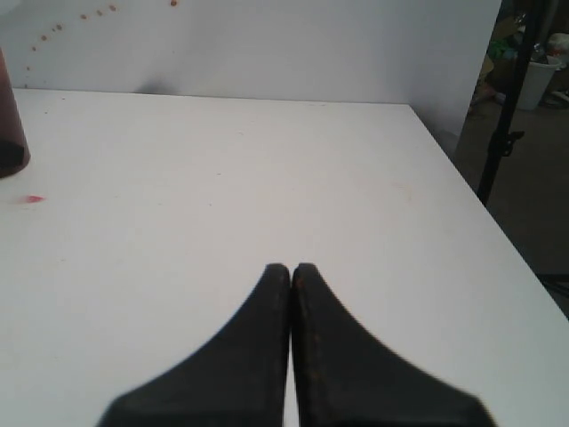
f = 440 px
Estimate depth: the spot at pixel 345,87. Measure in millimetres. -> approximately 693 mm
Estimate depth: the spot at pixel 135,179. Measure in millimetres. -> approximately 481 mm
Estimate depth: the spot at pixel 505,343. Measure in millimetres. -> approximately 334 mm
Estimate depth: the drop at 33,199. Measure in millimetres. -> approximately 437 mm
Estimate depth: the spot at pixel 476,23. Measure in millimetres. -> approximately 637 mm
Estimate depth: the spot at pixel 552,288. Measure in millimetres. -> approximately 1347 mm
